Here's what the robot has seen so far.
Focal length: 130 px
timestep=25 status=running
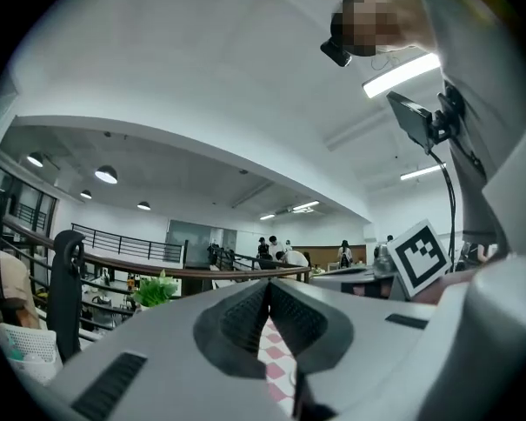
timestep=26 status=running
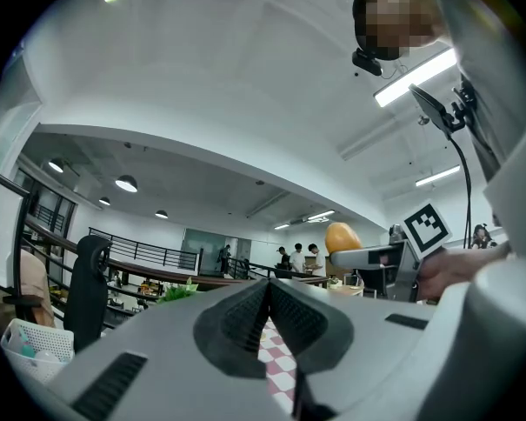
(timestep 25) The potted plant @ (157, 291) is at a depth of 0.47 meters.
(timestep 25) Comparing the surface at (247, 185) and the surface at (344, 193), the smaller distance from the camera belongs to the surface at (344, 193).
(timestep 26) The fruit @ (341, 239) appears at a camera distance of 0.21 meters.
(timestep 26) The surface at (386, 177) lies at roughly 2.84 meters from the camera.
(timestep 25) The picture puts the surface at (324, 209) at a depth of 5.26 meters.
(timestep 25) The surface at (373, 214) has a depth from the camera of 3.68 meters.
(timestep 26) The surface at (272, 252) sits 6.61 meters from the camera.
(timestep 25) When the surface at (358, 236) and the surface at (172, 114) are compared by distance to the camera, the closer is the surface at (172, 114).
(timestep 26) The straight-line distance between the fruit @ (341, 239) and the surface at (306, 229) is 6.61 meters.
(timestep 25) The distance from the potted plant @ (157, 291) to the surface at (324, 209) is 5.72 meters.
